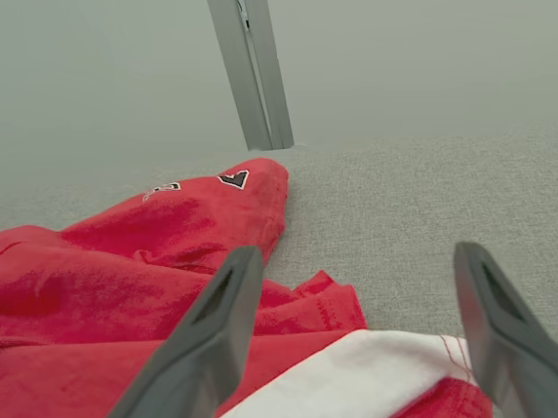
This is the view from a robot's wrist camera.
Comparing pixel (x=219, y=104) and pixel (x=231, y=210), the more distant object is pixel (x=219, y=104).
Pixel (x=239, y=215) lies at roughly 10.4 in from the camera.
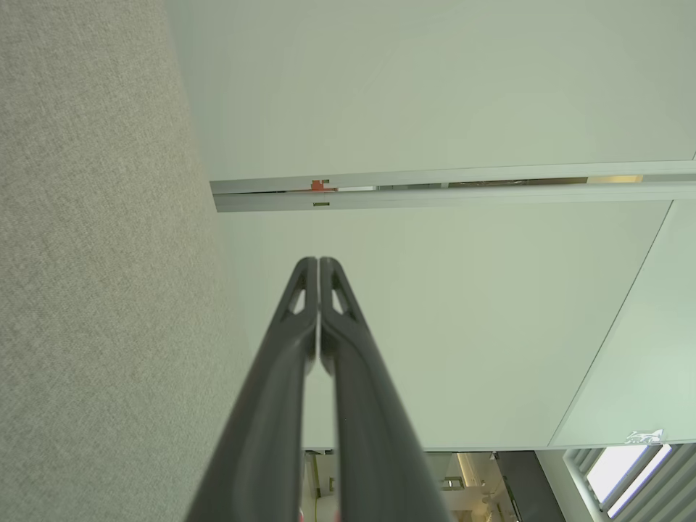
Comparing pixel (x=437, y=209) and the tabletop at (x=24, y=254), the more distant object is pixel (x=437, y=209).
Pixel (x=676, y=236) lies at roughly 33.7 in from the camera.
